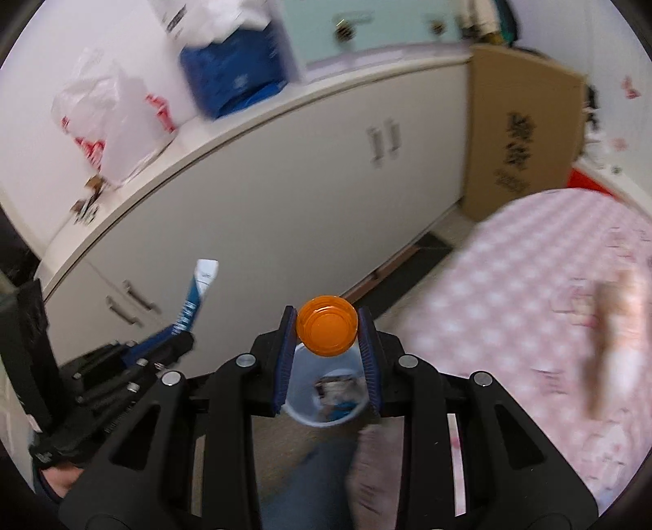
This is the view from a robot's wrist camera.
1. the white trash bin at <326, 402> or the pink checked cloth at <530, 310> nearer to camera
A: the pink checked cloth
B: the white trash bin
A
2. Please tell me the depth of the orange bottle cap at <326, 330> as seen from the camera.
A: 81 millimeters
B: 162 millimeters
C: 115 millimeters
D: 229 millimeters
C
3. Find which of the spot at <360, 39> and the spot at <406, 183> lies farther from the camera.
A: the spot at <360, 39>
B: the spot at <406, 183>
B
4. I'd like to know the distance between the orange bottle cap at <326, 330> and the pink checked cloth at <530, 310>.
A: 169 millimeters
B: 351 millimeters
A
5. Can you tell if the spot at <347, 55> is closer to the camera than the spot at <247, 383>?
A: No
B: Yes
A
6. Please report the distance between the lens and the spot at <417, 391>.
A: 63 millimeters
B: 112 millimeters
A
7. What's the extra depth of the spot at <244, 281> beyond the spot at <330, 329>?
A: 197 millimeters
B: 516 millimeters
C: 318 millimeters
B
